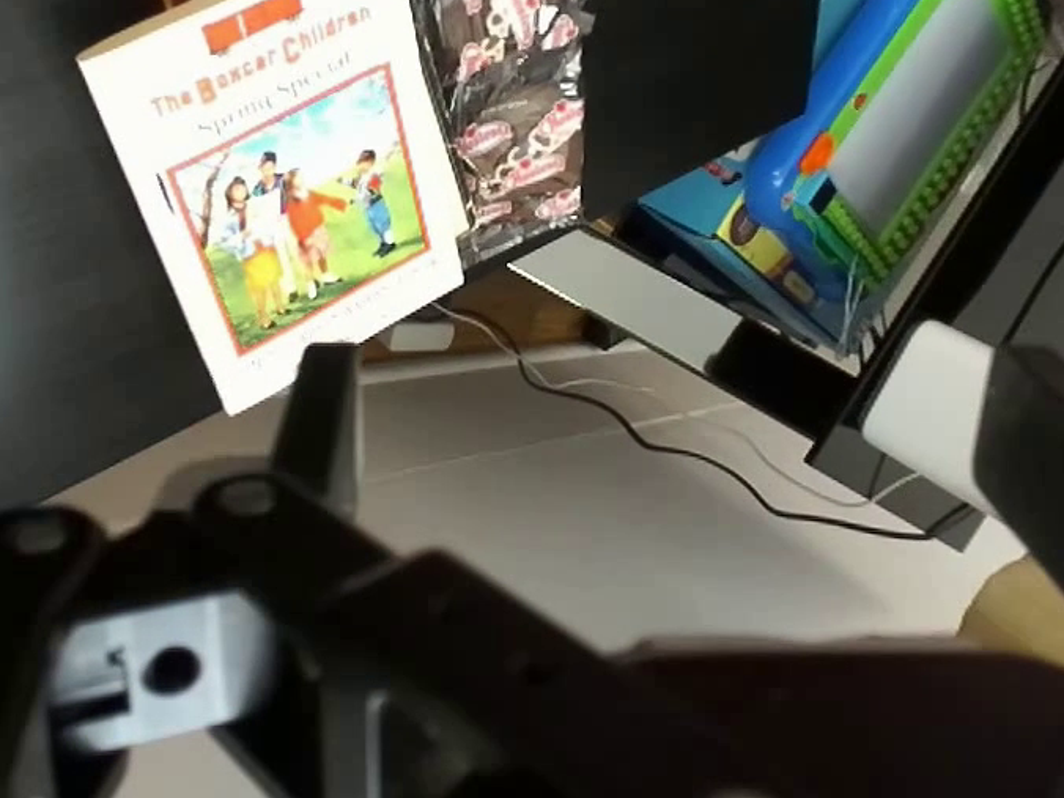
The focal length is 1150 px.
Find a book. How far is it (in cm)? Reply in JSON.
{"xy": [262, 99], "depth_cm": 46.9}
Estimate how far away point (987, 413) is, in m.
0.158
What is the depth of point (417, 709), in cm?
8.5
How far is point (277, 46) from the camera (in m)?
0.463
